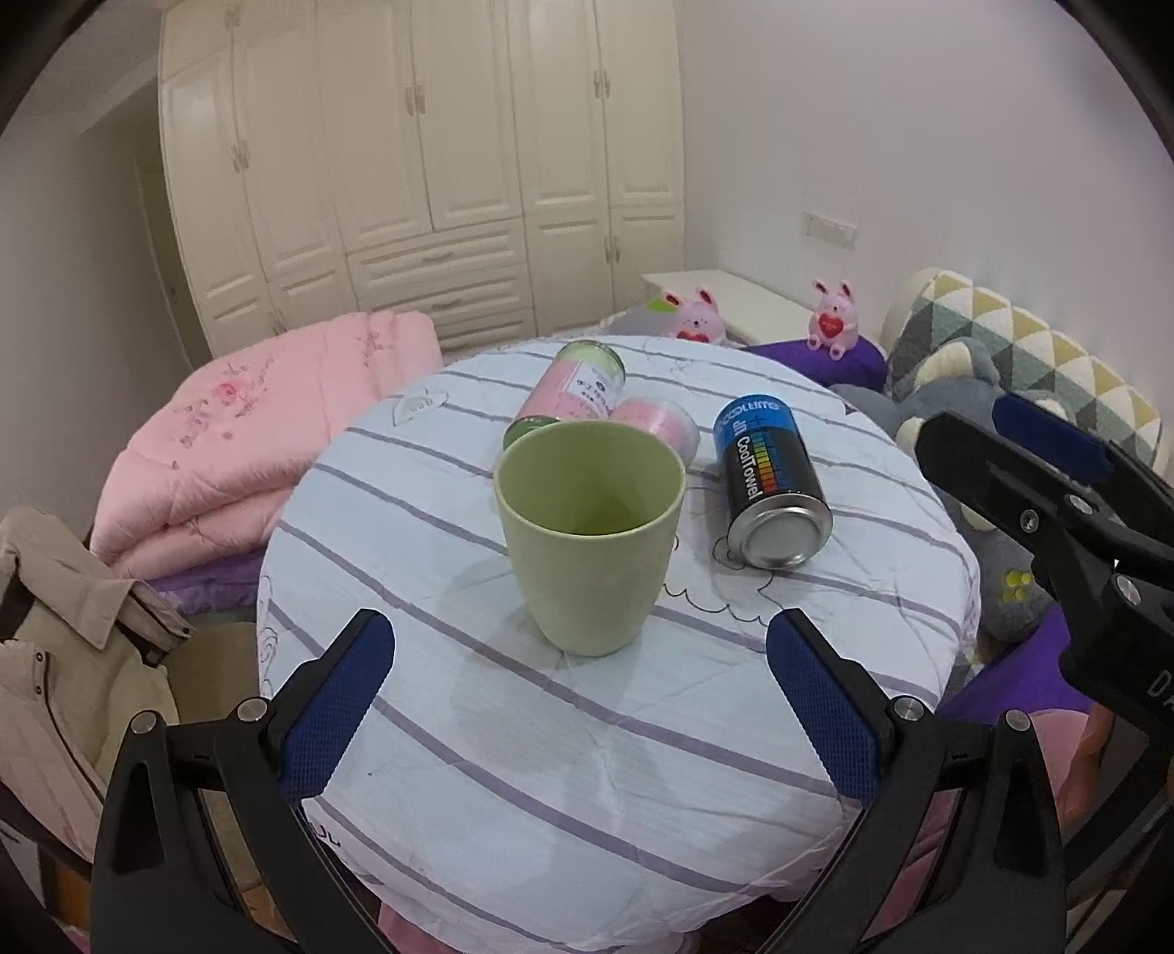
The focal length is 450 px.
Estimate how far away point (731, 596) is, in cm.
25.0
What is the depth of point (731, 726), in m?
0.187
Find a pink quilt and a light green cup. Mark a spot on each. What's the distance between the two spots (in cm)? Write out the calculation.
Pink quilt: at (202, 485), depth ~ 66.6 cm
Light green cup: at (588, 494), depth ~ 23.6 cm
Offset in the image plane ~ 74.7 cm
Depth offset = 66.6 - 23.6 = 43.0 cm
Total distance = sqrt(offset in the image plane**2 + depth offset**2) = sqrt(74.7**2 + 43.0**2) = 86.2 cm
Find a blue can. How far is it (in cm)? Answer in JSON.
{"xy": [780, 514], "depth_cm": 23.1}
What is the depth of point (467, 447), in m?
0.388
